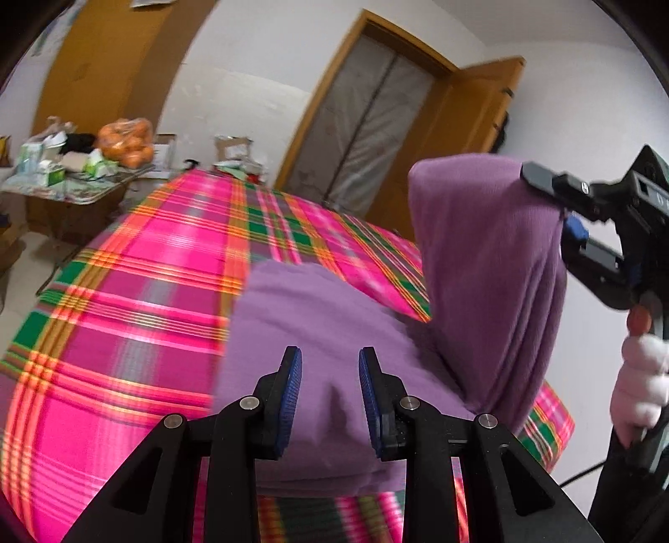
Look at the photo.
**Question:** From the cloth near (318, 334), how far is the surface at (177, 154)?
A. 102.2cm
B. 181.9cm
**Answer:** B.

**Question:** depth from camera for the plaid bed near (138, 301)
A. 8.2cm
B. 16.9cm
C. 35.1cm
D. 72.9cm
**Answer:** B.

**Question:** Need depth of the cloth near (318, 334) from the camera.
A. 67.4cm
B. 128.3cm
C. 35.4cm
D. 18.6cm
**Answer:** D.

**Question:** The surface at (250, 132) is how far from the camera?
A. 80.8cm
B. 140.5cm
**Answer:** B.

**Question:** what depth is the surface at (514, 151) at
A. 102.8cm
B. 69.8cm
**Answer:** A.

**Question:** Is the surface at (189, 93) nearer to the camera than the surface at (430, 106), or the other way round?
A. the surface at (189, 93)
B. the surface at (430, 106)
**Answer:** A.

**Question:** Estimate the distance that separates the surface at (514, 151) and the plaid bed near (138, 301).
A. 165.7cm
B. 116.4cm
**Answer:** A.

